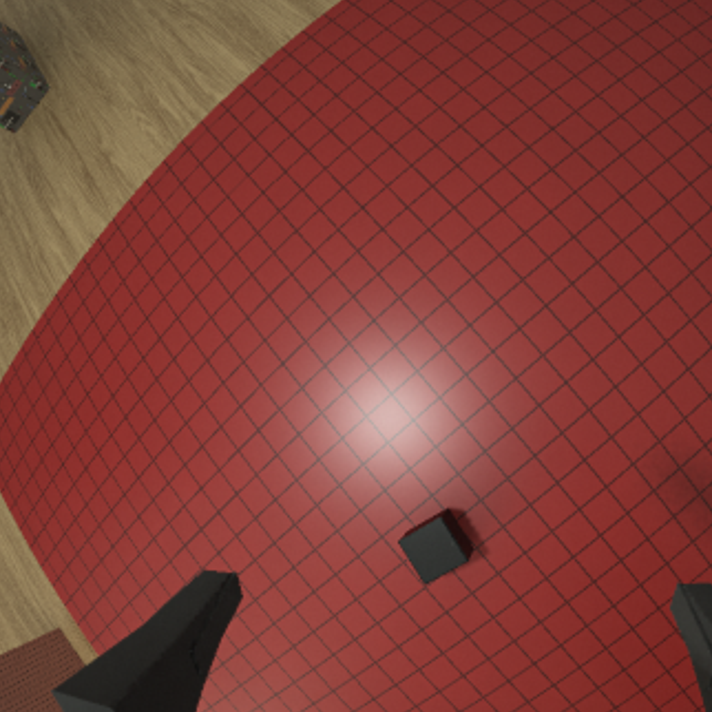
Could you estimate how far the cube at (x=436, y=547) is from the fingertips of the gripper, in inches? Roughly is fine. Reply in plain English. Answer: The cube at (x=436, y=547) is located 12 inches from the end effector's fingertips.
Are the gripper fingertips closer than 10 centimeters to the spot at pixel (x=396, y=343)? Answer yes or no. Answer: no
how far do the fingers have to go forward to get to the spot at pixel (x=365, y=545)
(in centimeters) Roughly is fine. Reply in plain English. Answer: The axial distance from the jaws to the spot at pixel (x=365, y=545) is 29 centimeters.
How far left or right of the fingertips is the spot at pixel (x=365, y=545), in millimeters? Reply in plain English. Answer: The lateral move that lines the hand up with the spot at pixel (x=365, y=545) is 79 millimeters left.
